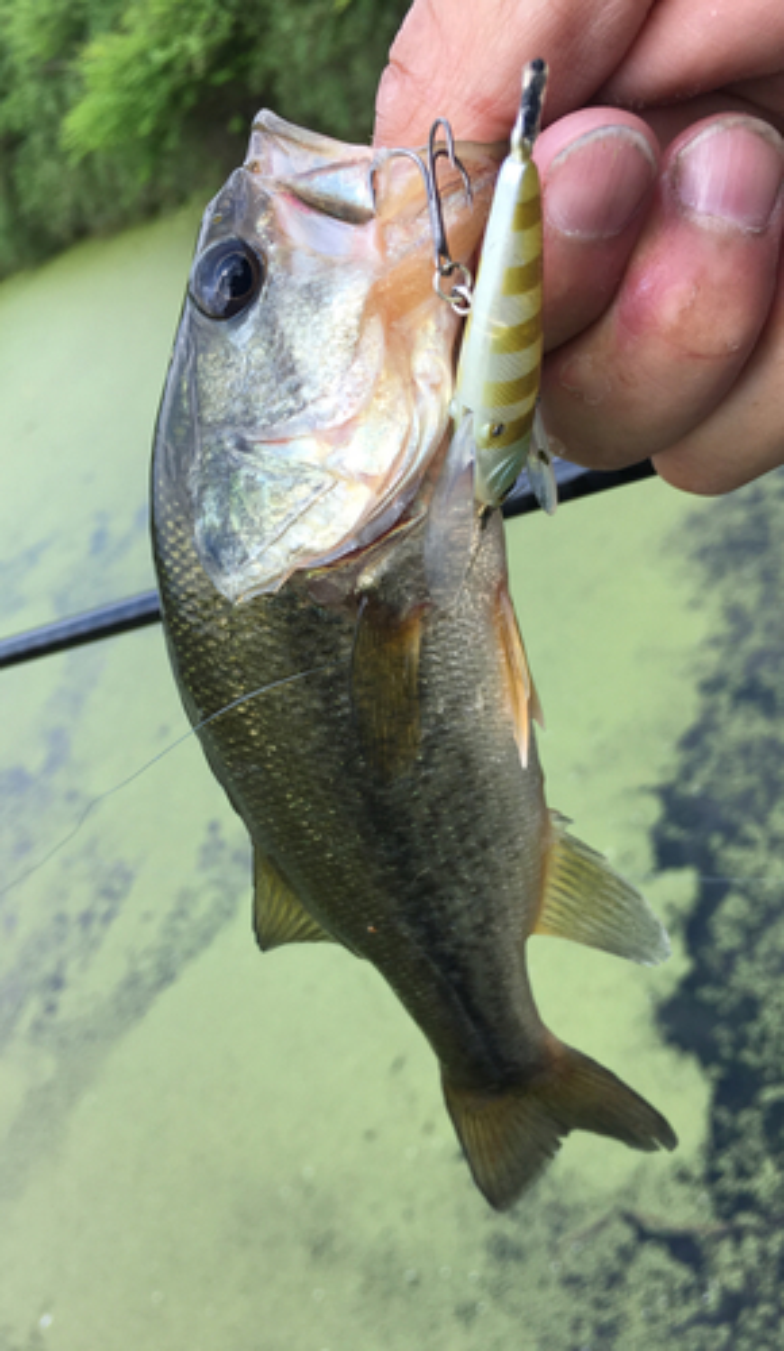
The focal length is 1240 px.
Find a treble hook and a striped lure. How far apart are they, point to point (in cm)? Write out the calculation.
Treble hook: pixel (436, 212), depth ≈ 14.3 cm
Striped lure: pixel (506, 325), depth ≈ 13.5 cm
Gap across the image ≈ 1.7 cm
Depth gap = 14.3 - 13.5 = 0.8 cm
Straight-line distance = √(gap across the image² + depth gap²) = √(1.7² + 0.8²) = 1.9 cm
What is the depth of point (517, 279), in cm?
13.1
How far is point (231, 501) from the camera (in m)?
0.18
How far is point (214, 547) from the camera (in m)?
0.18
